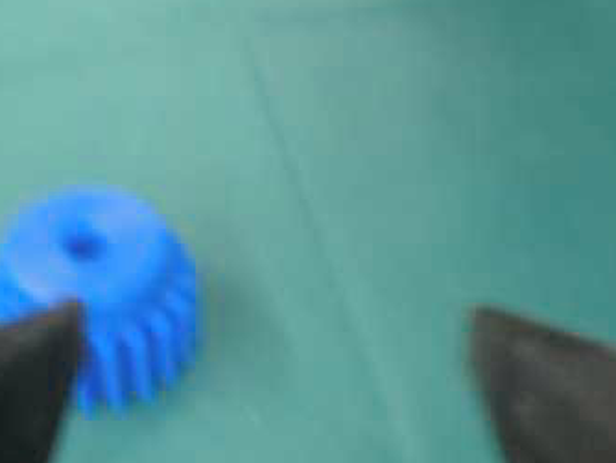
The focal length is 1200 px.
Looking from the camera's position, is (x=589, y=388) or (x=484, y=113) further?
(x=484, y=113)

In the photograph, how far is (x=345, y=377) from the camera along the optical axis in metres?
0.379

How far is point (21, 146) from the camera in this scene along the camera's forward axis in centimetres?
45.8

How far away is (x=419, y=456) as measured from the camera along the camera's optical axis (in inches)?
14.08

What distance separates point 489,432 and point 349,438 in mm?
43

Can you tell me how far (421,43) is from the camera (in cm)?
51.1

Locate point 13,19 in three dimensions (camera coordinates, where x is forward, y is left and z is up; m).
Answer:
(0.518, 0.127, 0.091)

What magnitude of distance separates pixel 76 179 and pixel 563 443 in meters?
0.343

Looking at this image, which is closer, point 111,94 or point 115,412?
point 115,412

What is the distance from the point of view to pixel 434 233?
0.428 metres

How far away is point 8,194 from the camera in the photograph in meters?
0.438

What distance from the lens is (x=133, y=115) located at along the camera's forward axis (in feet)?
1.552

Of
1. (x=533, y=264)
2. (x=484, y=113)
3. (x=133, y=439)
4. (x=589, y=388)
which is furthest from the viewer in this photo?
(x=484, y=113)

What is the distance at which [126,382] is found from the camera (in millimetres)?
366

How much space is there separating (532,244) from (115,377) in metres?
0.157

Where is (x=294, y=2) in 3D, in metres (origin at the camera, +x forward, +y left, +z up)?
(0.531, 0.006, 0.100)

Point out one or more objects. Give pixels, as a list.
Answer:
- gear (91, 292)

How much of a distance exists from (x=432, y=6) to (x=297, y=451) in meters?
0.246
